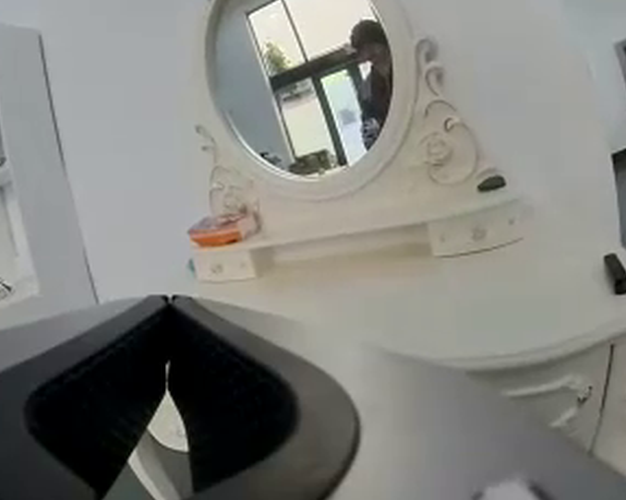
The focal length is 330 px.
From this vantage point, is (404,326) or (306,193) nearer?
(404,326)

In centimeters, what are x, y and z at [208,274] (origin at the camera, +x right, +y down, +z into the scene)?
(-25.4, 6.8, 82.1)

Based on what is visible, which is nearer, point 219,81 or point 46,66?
point 219,81

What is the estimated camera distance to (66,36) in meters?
0.84

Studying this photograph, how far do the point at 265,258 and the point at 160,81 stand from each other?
23.87 inches

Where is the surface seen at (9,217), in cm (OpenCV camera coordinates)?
(-142.8, -6.0, 115.6)

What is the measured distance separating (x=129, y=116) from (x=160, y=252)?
1.552ft

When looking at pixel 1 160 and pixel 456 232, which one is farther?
pixel 1 160

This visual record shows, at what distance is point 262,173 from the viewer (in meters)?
0.82

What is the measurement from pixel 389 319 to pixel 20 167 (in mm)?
1274

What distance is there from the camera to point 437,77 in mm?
661

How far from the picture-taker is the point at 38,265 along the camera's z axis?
0.97 metres

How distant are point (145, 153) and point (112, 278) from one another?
0.55 metres

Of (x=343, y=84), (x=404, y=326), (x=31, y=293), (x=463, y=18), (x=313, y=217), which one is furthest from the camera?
(x=31, y=293)

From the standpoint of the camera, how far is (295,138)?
811 mm

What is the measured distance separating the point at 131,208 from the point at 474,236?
3.190 feet

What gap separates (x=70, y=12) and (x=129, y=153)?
0.68 metres

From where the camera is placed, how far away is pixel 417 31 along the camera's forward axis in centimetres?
63.5

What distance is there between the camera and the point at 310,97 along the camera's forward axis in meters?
0.77

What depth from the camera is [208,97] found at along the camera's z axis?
0.78 metres

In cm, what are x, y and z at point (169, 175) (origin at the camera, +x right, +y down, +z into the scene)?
(-42.6, -21.3, 91.8)

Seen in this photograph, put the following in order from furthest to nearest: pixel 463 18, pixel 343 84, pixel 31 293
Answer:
pixel 31 293
pixel 343 84
pixel 463 18

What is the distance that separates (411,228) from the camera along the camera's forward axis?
0.78 m
